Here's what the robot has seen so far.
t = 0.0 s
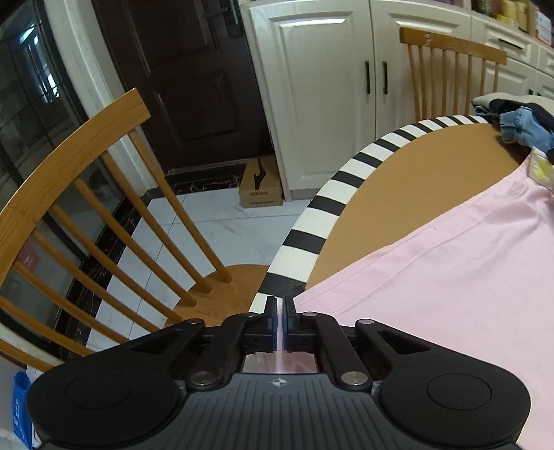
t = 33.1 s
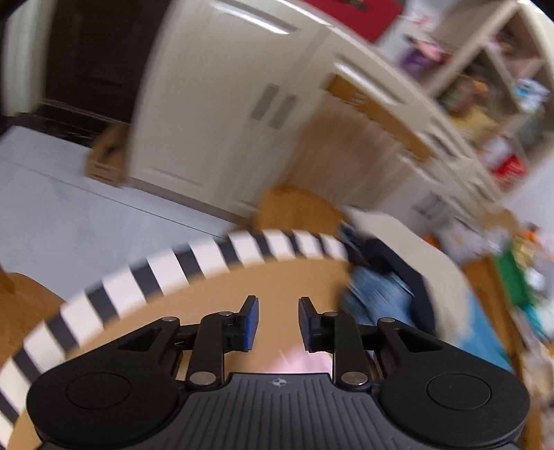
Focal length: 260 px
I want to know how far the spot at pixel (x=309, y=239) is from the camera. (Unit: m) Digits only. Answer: 0.340
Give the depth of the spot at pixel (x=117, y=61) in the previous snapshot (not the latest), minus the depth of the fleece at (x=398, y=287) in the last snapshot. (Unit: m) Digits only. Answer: 0.867
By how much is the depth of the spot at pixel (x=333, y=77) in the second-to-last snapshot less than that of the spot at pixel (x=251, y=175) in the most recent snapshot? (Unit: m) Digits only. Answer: 0.189
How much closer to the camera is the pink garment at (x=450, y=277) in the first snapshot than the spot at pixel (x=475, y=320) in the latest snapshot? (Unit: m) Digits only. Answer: 0.184
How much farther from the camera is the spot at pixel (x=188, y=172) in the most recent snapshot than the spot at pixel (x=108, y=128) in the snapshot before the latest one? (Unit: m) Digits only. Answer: 0.694
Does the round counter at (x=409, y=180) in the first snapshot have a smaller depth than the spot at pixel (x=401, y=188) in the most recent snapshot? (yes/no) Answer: yes
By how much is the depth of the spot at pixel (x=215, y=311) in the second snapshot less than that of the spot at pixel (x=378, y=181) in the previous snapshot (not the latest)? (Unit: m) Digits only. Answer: 0.037
